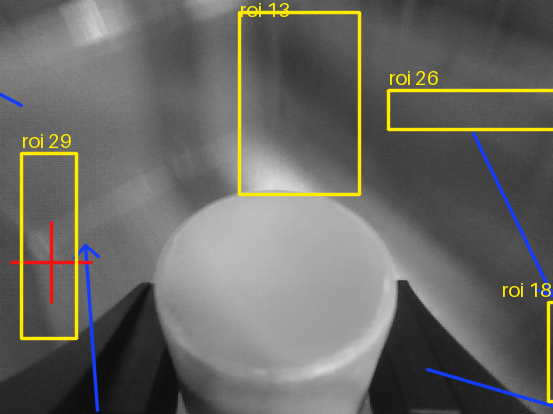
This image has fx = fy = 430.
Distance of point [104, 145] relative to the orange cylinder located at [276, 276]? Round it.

Close to 0.31 m.

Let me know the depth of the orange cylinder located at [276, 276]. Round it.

The depth is 0.08 m.

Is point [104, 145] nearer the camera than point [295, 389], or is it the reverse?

Should be point [295, 389].

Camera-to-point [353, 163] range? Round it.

Around 0.37 m.

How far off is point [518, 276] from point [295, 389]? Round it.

It comes to 0.27 m.

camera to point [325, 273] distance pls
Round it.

I'd say 0.08 m.

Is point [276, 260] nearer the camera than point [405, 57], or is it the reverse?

It looks like point [276, 260] is nearer.

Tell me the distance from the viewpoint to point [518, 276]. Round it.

Close to 0.28 m.

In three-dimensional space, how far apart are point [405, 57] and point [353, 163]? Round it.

Close to 0.11 m.

